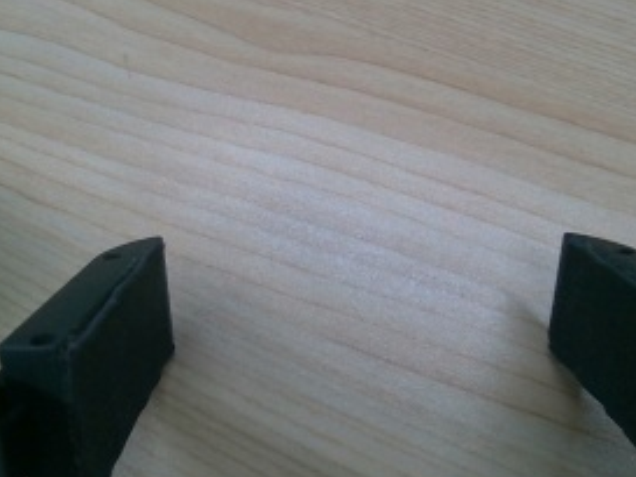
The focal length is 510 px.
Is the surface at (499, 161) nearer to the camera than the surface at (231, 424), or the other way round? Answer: The closer one is the surface at (231, 424).
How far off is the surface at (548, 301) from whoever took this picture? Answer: Approximately 0.11 m.
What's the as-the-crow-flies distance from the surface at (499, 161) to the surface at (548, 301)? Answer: Estimated: 0.04 m.
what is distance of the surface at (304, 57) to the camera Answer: Roughly 0.14 m from the viewpoint.
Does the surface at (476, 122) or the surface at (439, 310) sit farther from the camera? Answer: The surface at (476, 122), I'd say.
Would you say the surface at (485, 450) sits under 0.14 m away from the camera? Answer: yep
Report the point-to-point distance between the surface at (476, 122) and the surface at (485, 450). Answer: Roughly 0.08 m.
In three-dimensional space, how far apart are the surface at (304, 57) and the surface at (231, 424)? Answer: Around 0.10 m, point to point.
